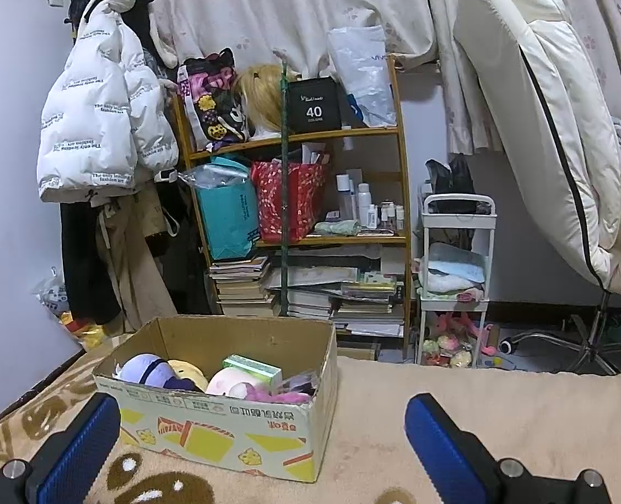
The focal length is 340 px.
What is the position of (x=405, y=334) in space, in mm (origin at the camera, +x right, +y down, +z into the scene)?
(322, 267, 1086)

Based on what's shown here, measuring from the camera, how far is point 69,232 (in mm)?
933

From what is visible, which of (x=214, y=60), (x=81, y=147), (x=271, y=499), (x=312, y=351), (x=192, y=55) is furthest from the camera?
(x=192, y=55)

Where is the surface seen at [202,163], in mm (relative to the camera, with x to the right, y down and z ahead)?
(-351, -303, 1073)

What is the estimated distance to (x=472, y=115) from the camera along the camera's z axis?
0.946 m

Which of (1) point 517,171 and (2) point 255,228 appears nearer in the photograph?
(1) point 517,171

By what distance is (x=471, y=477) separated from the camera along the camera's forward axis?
0.062 metres

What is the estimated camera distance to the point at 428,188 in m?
1.063

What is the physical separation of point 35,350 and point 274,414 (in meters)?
1.275

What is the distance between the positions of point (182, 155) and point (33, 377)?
41.23 inches

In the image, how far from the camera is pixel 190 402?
268 millimetres

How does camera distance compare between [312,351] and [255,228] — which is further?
[255,228]

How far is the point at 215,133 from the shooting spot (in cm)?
102.5

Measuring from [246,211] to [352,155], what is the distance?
466mm

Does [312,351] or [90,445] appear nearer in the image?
[90,445]

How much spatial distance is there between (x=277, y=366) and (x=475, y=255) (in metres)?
0.799

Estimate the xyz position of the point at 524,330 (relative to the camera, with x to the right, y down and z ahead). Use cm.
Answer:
(87.2, 27.4, 114.3)

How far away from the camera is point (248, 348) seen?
408 millimetres

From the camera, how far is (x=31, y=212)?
0.974 meters

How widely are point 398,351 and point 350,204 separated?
530mm

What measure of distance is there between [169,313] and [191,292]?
0.146m

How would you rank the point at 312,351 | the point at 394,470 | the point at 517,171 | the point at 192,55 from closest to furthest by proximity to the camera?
the point at 394,470, the point at 312,351, the point at 517,171, the point at 192,55

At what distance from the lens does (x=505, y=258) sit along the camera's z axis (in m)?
1.196
